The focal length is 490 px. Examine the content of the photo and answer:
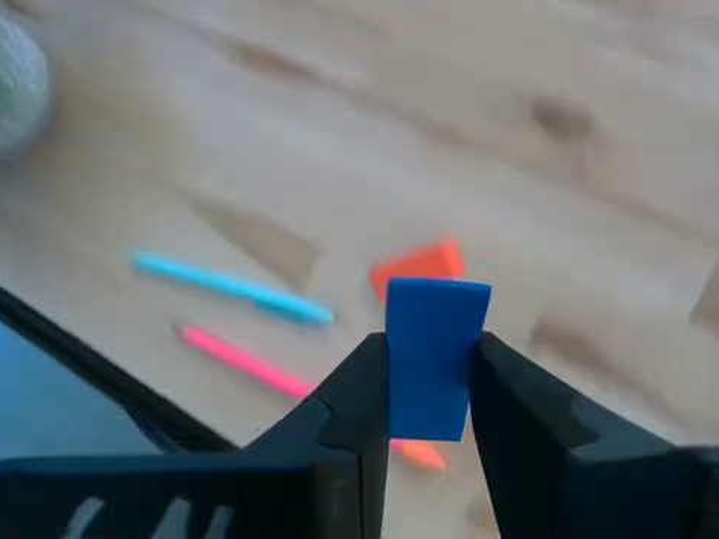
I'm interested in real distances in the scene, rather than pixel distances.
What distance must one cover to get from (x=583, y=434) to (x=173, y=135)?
0.33 m

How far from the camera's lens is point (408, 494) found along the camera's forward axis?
26.8 centimetres

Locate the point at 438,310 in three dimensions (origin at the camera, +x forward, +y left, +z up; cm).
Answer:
(9.4, -1.5, -0.8)

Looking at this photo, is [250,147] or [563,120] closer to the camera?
[563,120]

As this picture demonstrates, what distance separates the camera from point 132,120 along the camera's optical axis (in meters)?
0.34

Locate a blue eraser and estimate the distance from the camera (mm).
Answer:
(433, 352), 99 mm

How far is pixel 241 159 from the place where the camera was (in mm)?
310

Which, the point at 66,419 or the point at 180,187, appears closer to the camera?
the point at 180,187

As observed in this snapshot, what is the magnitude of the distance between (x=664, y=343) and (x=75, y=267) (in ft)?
1.21

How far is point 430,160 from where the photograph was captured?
0.27m

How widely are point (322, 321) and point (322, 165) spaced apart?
0.304 feet

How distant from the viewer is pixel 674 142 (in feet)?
0.77

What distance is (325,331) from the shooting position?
0.944 ft

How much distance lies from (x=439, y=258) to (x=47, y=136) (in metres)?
0.30

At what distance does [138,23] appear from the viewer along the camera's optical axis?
0.34m

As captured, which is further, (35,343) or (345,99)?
(35,343)

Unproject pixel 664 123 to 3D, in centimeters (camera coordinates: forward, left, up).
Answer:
(23.6, -15.5, 7.4)

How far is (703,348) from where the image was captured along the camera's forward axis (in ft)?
0.74

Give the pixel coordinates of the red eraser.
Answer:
(417,273)
